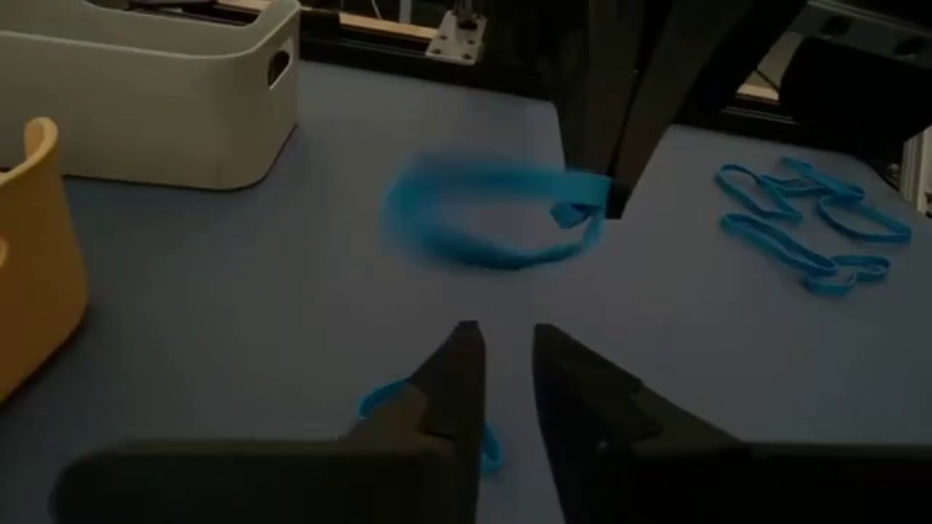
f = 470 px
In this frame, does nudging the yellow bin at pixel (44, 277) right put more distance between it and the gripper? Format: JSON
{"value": false}
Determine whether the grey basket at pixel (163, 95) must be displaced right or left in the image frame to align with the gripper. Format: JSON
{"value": "right"}
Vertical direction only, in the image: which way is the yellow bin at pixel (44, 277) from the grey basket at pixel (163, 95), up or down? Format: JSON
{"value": "down"}
